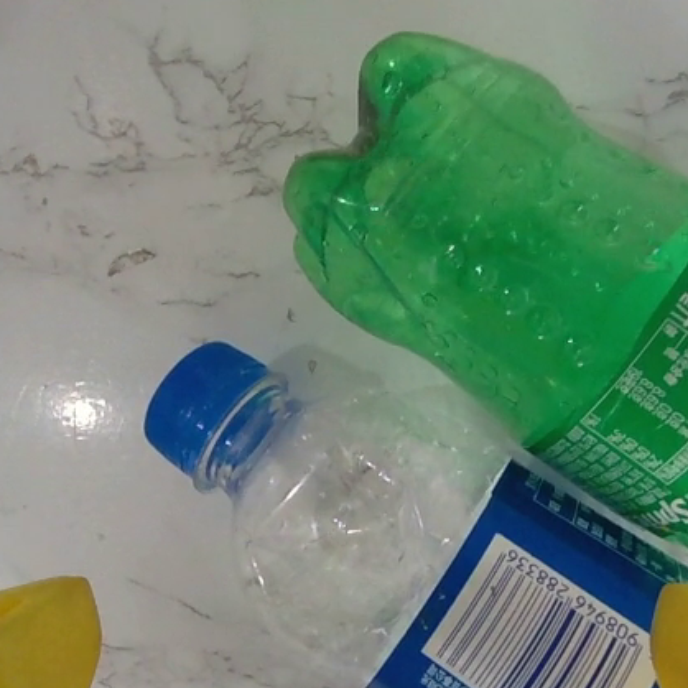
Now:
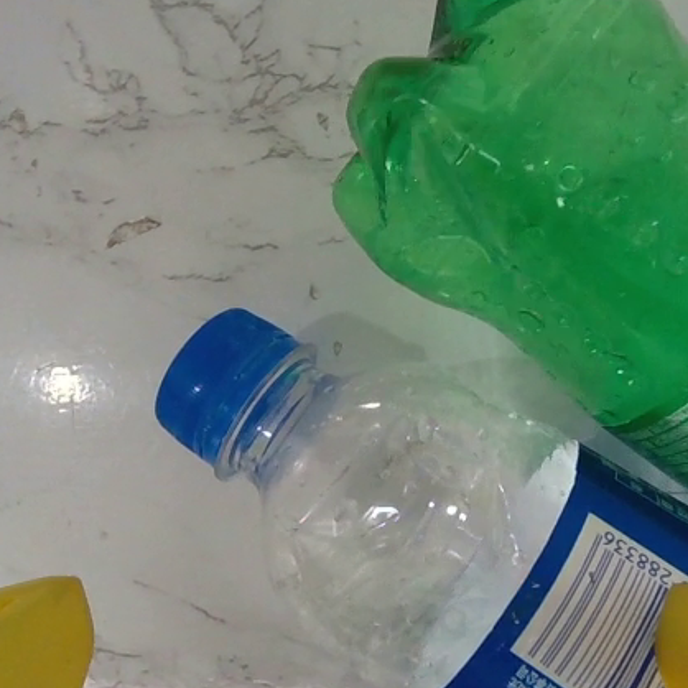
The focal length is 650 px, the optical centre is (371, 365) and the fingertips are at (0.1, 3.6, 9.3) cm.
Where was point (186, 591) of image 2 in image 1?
[174, 590]
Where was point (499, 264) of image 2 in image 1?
[416, 316]
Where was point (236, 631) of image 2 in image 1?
[219, 626]
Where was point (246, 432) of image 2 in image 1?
[219, 450]
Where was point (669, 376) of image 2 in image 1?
[546, 414]
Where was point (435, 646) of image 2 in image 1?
[365, 643]
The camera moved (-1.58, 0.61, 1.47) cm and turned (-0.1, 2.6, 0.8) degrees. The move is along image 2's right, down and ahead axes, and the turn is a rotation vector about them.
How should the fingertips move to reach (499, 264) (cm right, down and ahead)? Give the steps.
In image 1: (416, 316)
Lens distortion: small
With the camera's turn undone = (416, 316) rotated by (0.1, -2.6, -0.8) degrees = (386, 315)
Shift in x = 386 − 499 = -113 px
Pixels from centre = 386 − 371 = 15 px
Depth = (focal length × move right − pixels from centre × move ahead) / shift = (650 × (-1.58) − 15 × 1.47) / (-113) = (-1027 − 22.05) / (-113) = -1049.05 / (-113) = 9.3 cm
Right of the camera = (x − centre x) × depth / focal length = (499 − 371) × 9.3 / 650 = 1.8 cm
Down from the camera = (y − centre y) × depth / focal length = (264 − 365) × 9.3 / 650 = -1.4 cm
From the fingertips = (right, down, depth) − fingertips = (1.8, -1.4, 9.3) − (0.1, 3.6, 9.3) = (1.7, -5.0, 0.0) cm
Between the fingers? no
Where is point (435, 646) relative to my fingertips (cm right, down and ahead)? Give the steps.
In image 1: (365, 643)
Lens distortion: small
With the camera's turn undone = (365, 643) rotated by (0.1, -2.6, -0.8) degrees = (339, 642)
Shift in x = 339 − 435 = -96 px
Pixels from centre = 339 − 371 = -32 px
Depth = (focal length × move right − pixels from centre × move ahead) / shift = (650 × (-1.58) − (-32) × 1.47) / (-96) = (-1027 − (-47.04)) / (-96) = -979.96 / (-96) = 10.2 cm
Right of the camera = (x − centre x) × depth / focal length = (435 − 371) × 10.2 / 650 = 1.0 cm
Down from the camera = (y − centre y) × depth / focal length = (646 − 365) × 10.2 / 650 = 4.4 cm
From the fingertips = (right, down, depth) − fingertips = (1.0, 4.4, 10.2) − (0.1, 3.6, 9.3) = (0.9, 0.8, 0.9) cm
Between the fingers? maybe
